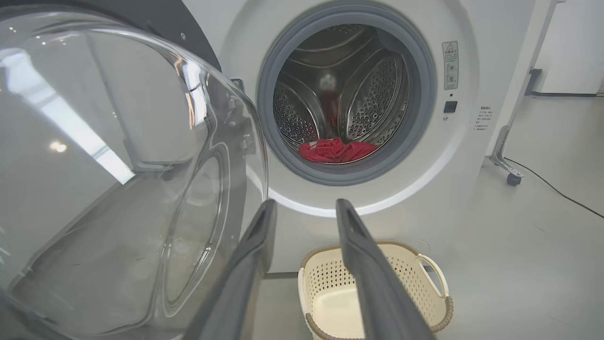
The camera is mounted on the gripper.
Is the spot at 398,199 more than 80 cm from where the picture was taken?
no
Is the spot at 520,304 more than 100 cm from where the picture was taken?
no
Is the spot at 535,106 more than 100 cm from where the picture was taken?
yes
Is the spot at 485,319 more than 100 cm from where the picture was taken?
no
